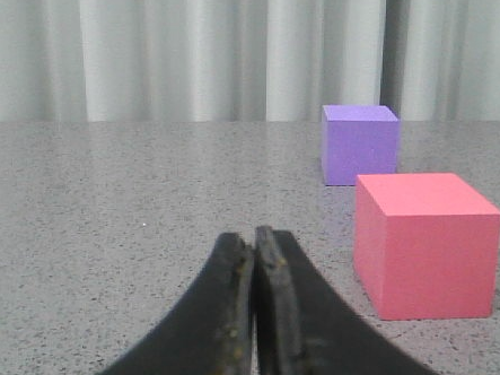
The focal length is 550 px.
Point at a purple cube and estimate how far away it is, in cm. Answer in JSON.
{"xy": [360, 133], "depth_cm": 47.6}
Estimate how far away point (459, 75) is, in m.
0.742
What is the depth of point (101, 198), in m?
0.468
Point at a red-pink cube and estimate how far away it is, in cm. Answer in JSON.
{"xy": [426, 229], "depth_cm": 28.5}
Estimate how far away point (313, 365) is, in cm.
6.5
